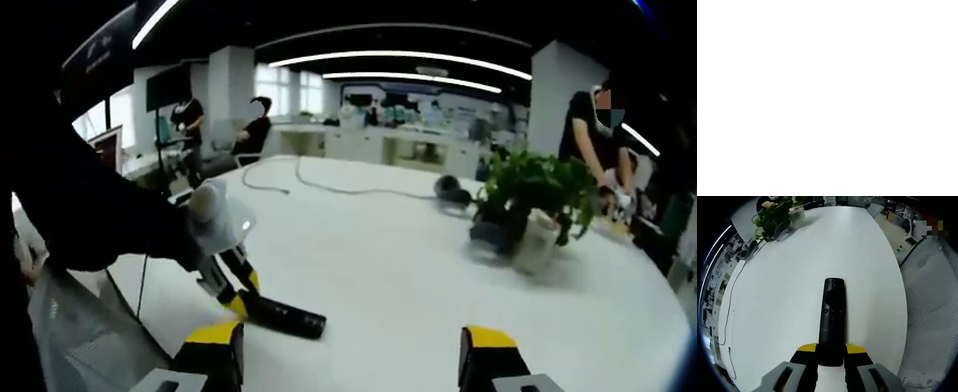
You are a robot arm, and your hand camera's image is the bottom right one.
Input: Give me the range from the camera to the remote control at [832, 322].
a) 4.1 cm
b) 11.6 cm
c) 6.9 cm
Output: b) 11.6 cm
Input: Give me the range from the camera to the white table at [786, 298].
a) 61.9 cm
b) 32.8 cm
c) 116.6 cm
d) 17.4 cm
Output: d) 17.4 cm
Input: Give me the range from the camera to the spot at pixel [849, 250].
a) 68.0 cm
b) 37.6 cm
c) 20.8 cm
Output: c) 20.8 cm
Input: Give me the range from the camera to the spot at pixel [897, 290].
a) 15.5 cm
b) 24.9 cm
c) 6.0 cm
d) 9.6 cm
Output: a) 15.5 cm
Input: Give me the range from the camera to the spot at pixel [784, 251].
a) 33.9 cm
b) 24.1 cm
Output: b) 24.1 cm
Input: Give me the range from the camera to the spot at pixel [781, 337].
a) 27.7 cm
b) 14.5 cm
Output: b) 14.5 cm
